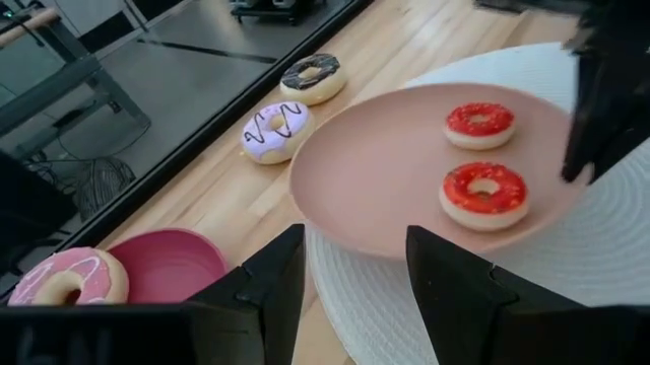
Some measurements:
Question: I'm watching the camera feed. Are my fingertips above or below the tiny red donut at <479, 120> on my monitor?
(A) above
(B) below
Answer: B

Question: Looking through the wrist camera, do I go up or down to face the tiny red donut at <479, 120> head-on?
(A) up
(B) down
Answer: A

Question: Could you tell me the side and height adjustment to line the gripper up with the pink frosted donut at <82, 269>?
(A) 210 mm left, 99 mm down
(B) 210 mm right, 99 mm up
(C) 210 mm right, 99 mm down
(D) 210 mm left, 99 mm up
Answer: A

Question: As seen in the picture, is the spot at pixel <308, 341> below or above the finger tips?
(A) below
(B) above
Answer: A

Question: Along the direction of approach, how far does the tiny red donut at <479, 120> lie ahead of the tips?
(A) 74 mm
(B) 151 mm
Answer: B

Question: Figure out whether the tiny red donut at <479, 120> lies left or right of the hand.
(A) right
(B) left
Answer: A

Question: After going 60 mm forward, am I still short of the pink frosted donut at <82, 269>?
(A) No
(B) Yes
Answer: B

